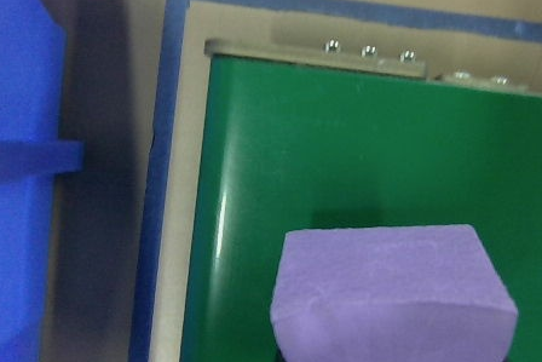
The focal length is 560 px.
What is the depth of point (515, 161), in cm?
20.7
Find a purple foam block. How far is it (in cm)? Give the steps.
Position in the image: (393, 320)
Edge pixels: (277, 338), (511, 338)
Size in pixels = 511 - 277 = 234 px
True size ≈ 5.6 cm
Distance from the camera = focal length * true size / size in pixels = 560 * 5.6 / 234 = 13.4 cm
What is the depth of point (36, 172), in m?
0.226
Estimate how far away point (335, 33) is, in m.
0.268
